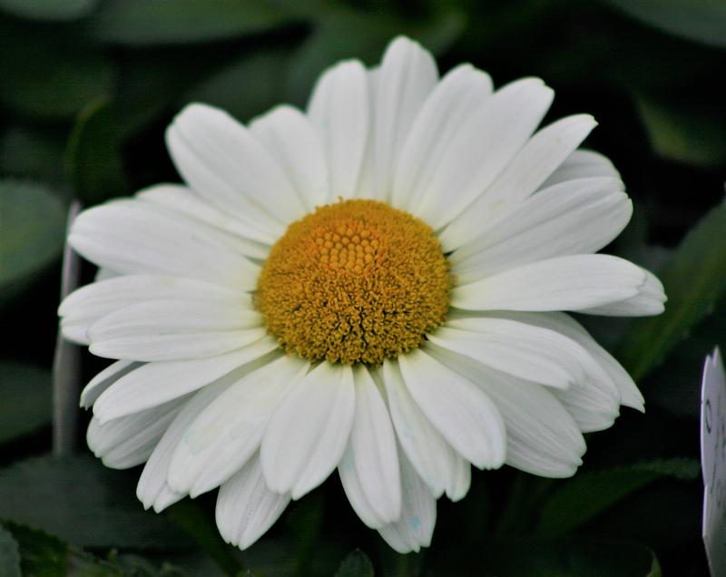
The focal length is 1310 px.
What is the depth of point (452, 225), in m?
0.199
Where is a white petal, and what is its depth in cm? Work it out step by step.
Position in the image: (554, 285)
Edge pixels: (451, 298), (645, 276)
Size in the image = √((645 − 451)² + (298 − 276)²) = 195 px
Real size ≈ 2.6 cm
Distance from the camera = focal length × real size ÷ size in the image = 1310 × 2.6 ÷ 195 = 17.5 cm
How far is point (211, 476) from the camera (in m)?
0.172
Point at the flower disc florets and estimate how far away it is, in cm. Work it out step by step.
Position in the image: (355, 284)
Edge pixels: (257, 300), (447, 268)
Size in the image = √((447 − 257)² + (300 − 268)²) = 193 px
Real size ≈ 2.8 cm
Distance from the camera = focal length × real size ÷ size in the image = 1310 × 2.8 ÷ 193 = 19.0 cm
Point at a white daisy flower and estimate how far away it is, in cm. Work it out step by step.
Position in the image: (359, 301)
Edge pixels: (83, 392), (627, 220)
Size in the image = √((627 − 83)² + (392 − 220)²) = 571 px
Real size ≈ 8.1 cm
Distance from the camera = focal length × real size ÷ size in the image = 1310 × 8.1 ÷ 571 = 18.6 cm
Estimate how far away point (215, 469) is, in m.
0.173
